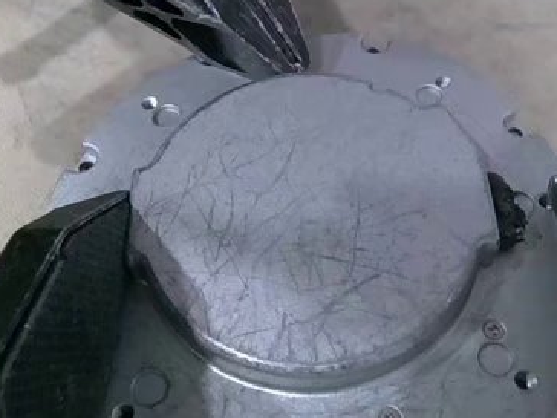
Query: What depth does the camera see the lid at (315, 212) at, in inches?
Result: 3.8
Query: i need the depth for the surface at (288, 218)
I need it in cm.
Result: 9.6
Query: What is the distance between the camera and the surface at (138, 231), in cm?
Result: 9.7
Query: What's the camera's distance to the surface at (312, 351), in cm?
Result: 8.6
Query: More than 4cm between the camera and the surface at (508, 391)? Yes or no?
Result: yes
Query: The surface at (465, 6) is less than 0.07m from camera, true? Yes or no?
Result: no
